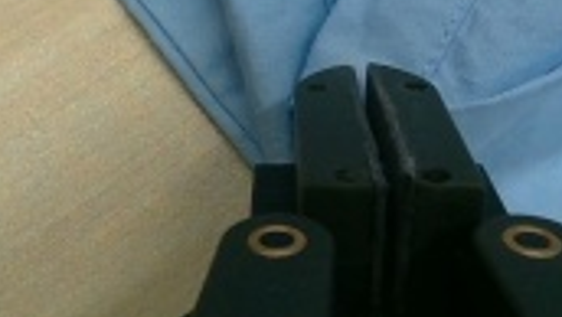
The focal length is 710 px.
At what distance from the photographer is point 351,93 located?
96 millimetres

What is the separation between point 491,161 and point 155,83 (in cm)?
5.8

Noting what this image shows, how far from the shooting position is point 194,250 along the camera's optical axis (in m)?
0.116

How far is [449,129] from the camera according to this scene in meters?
0.086

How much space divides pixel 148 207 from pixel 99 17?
3.7cm

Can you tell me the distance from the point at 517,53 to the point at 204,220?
0.058m

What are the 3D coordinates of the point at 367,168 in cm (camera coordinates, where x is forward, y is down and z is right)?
(8.0, 0.1, 1.0)

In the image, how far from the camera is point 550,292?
0.064m

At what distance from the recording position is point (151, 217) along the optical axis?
0.117 meters

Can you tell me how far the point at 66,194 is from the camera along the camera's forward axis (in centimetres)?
11.7

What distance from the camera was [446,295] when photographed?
0.261ft

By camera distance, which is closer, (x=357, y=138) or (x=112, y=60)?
(x=357, y=138)

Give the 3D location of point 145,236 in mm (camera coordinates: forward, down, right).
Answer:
(116, 12, -22)

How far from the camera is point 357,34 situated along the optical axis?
0.110 meters

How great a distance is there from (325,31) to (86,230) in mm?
50

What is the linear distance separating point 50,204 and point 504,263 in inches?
2.99

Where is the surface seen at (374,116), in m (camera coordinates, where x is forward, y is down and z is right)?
(0.094, -0.006, 0.012)

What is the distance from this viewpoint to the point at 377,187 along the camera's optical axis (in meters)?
0.078
